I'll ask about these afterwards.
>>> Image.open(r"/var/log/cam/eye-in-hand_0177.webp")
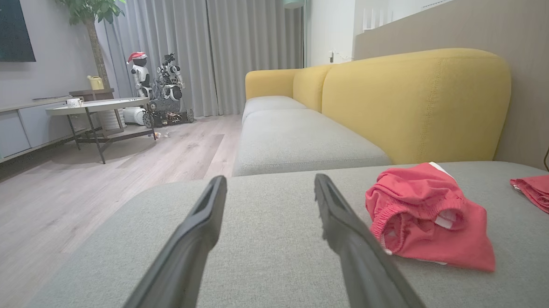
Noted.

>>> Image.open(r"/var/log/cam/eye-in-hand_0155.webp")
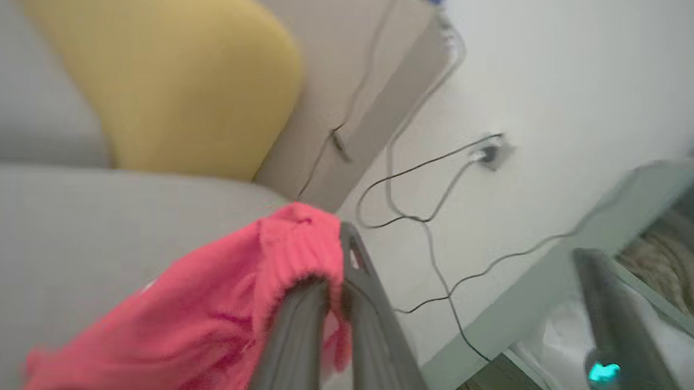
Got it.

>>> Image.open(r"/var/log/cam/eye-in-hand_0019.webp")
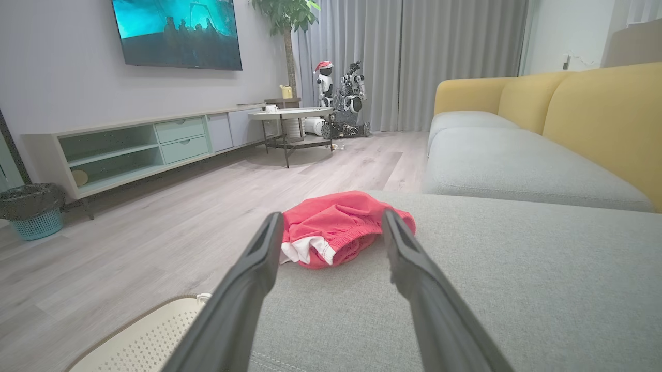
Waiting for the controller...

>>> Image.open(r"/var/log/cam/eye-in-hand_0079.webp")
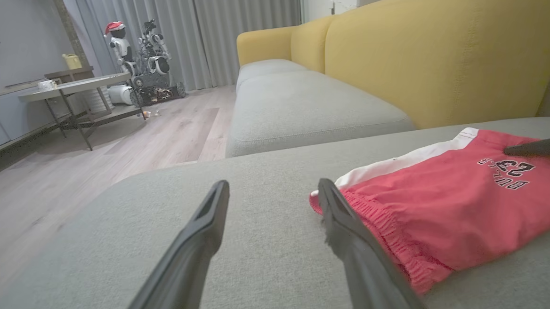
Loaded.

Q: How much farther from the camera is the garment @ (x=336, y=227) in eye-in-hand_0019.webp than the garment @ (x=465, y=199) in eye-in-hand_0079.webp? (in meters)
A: 0.16 m.
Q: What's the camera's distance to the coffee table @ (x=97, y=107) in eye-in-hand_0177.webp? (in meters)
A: 1.69 m.
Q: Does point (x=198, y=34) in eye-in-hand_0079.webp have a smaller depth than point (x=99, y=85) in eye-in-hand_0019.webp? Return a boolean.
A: False
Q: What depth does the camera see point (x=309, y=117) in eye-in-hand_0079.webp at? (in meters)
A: 0.69 m.
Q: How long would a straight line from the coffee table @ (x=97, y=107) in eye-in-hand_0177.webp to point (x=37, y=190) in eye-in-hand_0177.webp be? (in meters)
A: 0.70 m.
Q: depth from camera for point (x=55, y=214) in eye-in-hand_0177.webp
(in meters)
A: 1.09 m.
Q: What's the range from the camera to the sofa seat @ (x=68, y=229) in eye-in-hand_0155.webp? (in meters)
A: 0.24 m.
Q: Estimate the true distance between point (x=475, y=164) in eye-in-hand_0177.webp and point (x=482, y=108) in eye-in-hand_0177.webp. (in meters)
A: 0.21 m.
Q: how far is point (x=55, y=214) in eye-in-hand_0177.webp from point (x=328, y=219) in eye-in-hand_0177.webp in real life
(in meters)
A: 1.55 m.
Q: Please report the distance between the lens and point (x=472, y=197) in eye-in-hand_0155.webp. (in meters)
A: 0.82 m.
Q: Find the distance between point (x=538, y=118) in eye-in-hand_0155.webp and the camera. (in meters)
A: 0.75 m.
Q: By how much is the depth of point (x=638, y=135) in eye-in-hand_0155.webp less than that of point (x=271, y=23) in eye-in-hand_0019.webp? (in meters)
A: 2.45 m.
